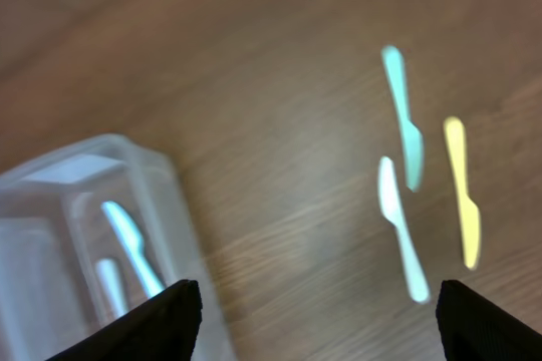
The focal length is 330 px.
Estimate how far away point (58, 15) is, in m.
0.458
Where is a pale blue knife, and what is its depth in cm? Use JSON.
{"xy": [392, 59], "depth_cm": 39.8}
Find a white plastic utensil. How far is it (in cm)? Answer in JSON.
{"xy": [388, 187], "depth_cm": 39.4}
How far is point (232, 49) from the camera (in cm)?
42.5
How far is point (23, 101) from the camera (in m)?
0.461
